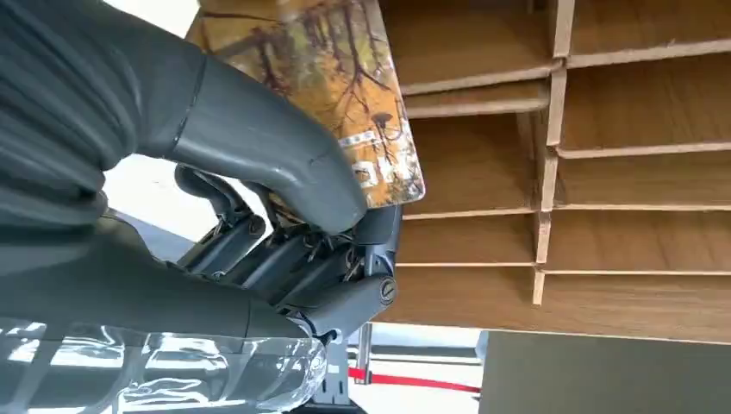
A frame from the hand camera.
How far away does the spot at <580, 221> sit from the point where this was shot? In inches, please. 6.1in
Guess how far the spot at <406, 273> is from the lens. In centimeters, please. 20.3cm
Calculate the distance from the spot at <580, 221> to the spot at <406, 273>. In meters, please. 0.089m
